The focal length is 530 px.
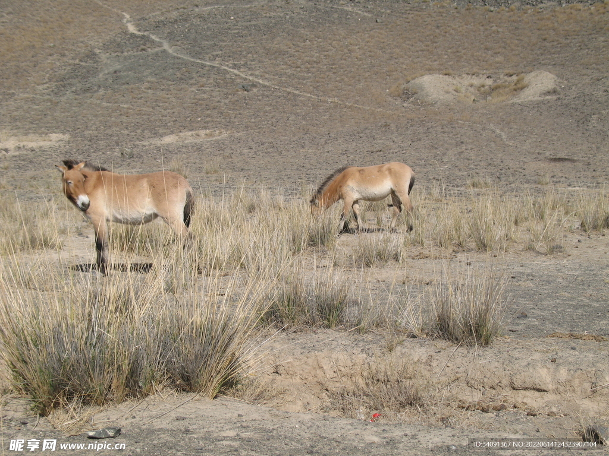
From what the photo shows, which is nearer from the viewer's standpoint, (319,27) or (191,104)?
(191,104)

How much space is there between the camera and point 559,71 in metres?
32.9

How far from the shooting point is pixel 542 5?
154 ft

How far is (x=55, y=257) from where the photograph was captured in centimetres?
826

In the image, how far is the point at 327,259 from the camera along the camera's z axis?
7289 mm

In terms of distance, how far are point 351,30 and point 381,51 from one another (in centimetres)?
577

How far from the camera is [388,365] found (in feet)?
14.8

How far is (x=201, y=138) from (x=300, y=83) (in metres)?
12.8

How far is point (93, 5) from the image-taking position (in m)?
53.4

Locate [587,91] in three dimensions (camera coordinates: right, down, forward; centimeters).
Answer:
(1501, -726, 2798)

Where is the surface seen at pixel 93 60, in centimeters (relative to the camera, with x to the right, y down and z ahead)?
(-1592, -1264, 3991)

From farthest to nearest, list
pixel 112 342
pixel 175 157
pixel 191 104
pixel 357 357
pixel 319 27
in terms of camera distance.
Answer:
1. pixel 319 27
2. pixel 191 104
3. pixel 175 157
4. pixel 357 357
5. pixel 112 342

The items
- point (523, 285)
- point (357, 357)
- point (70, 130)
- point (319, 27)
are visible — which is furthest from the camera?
point (319, 27)

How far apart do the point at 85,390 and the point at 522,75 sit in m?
35.6

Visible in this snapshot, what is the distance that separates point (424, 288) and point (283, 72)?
34231 millimetres

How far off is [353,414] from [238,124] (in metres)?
24.5

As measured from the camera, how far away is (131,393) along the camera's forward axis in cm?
387

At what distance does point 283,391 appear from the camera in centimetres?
452

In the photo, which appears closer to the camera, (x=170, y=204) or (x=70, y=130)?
(x=170, y=204)

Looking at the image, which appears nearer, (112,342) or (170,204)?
(112,342)

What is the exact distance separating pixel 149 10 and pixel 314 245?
51.7 m

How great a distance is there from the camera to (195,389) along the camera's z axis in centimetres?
400

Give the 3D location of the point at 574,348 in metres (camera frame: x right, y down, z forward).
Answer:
(2.40, 1.07, 4.70)
